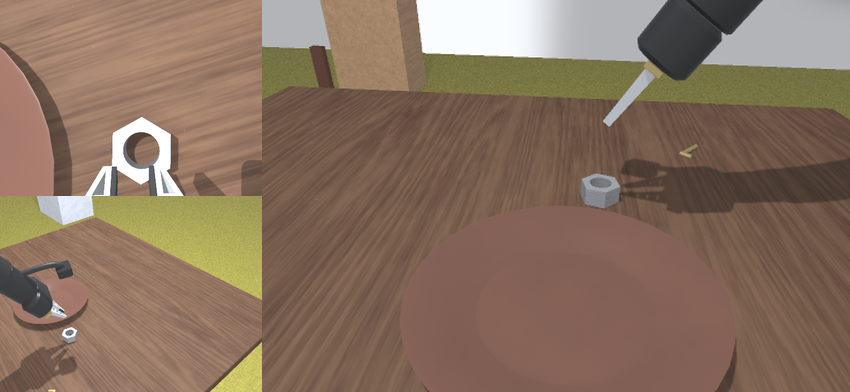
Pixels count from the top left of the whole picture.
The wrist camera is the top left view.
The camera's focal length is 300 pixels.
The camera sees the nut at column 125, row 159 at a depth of 20.1 cm.
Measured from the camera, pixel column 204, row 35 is 22.3 cm away.
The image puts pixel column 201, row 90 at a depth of 22.0 cm.
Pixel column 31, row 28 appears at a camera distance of 23.5 cm.
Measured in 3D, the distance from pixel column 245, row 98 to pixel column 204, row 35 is 5.4 cm.
